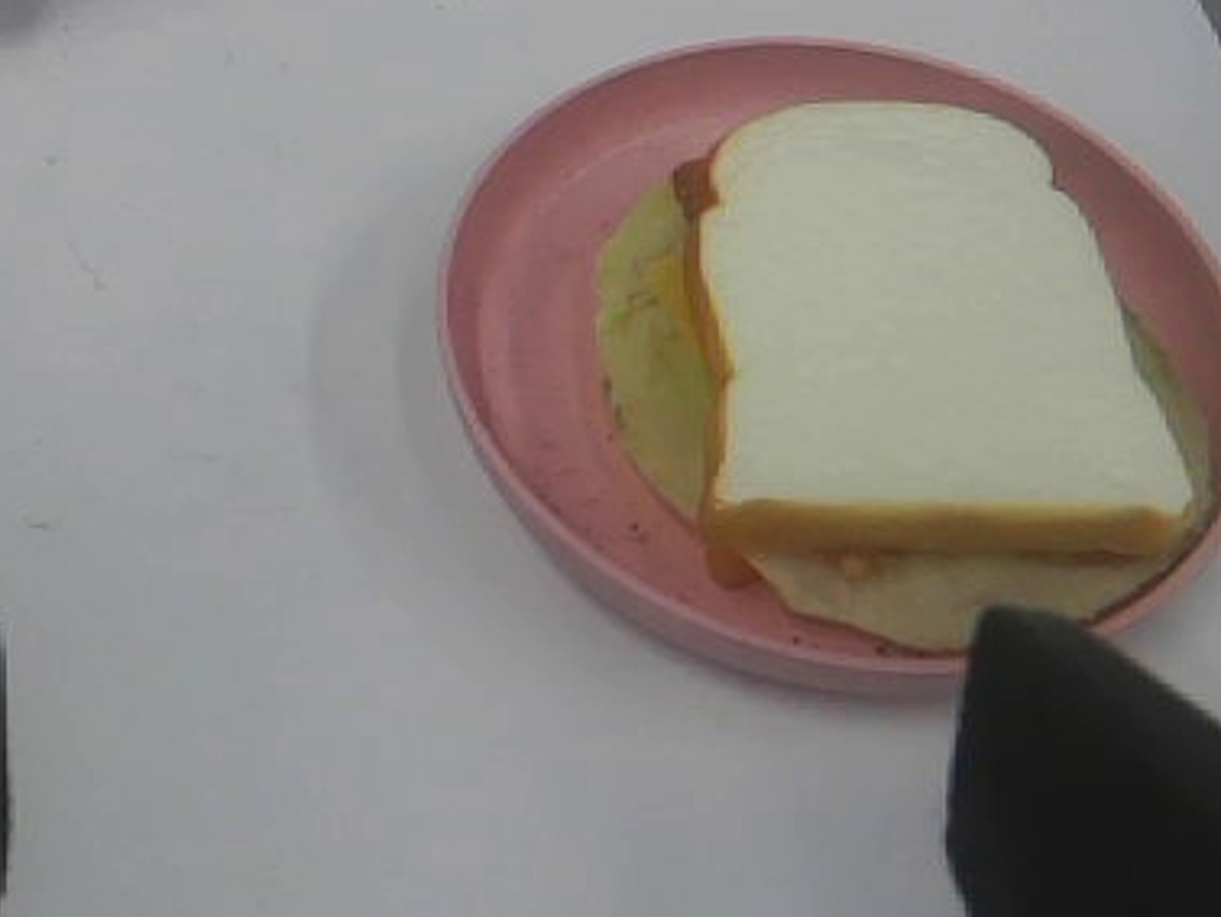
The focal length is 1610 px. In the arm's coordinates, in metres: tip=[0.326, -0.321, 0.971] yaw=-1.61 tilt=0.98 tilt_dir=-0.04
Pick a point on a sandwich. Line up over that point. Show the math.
Sandwich: pixel (876, 358)
Where the gripper would land: below the image
Gap right in the image ≈ 0.101 m
Gap up in the image ≈ 0.163 m
Image right, in the arm's axes = (cos(yaw), sin(yaw)) = (cos(-1.61), sin(-1.61)) = (-0.039, -0.999)
Image up, in the arm's axes = (-sin(yaw), cos(yaw)) = (0.999, -0.039)
Move = gap right · image right + gap up · image up = 0.101 · (-0.039, -0.999) + 0.163 · (0.999, -0.039) = (0.159, -0.107) m
Goal = tip + move = (0.326, -0.321) + (0.159, -0.107) = (0.485, -0.428) m
Length of the move = √(0.159² + (-0.107)²) = 0.192 m
Lined up to begin with (within 0.02 m)? 0.192 ≥ 0.02, so no
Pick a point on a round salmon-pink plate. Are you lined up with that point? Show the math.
Round salmon-pink plate: pixel (552, 196)
Where the gripper would land: below the image
Gap right in the image ≈ 0.030 m
Gap up in the image ≈ 0.247 m
Image right, in the arm's axes = (cos(yaw), sin(yaw)) = (cos(-1.61), sin(-1.61)) = (-0.039, -0.999)
Image up, in the arm's axes = (-sin(yaw), cos(yaw)) = (0.999, -0.039)
Move = gap right · image right + gap up · image up = 0.030 · (-0.039, -0.999) + 0.247 · (0.999, -0.039) = (0.246, -0.040) m
Goal = tip + move = (0.326, -0.321) + (0.246, -0.040) = (0.572, -0.361) m
Length of the move = √(0.246² + (-0.040)²) = 0.249 m
Lined up (within 0.02 m)? 0.249 ≥ 0.02, so no
